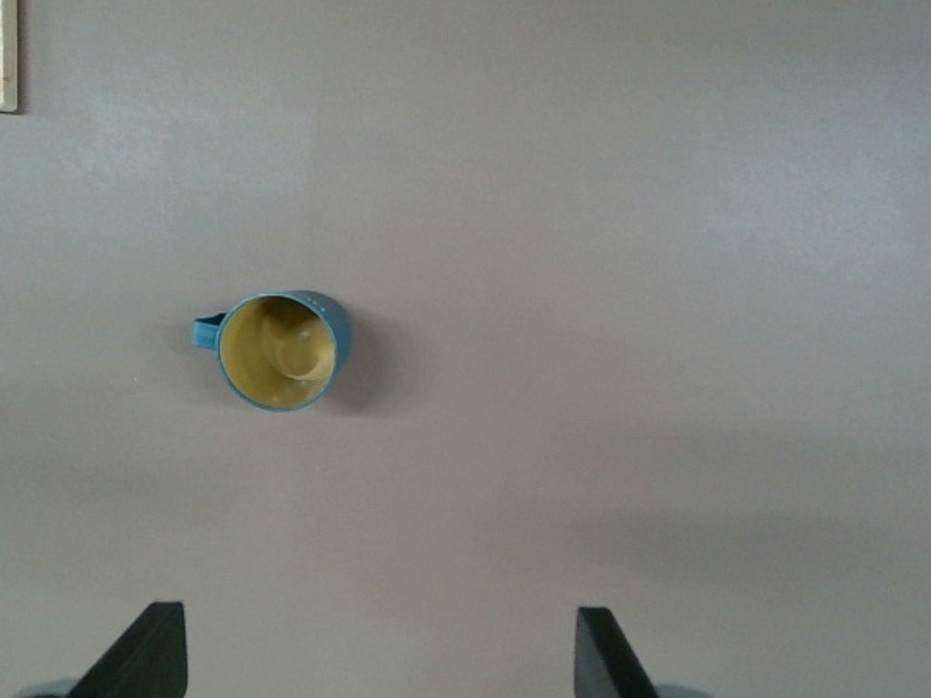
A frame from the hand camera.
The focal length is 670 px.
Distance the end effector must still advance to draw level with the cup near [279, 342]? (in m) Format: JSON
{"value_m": 0.388}
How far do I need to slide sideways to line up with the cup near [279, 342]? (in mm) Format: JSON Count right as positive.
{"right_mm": -109}
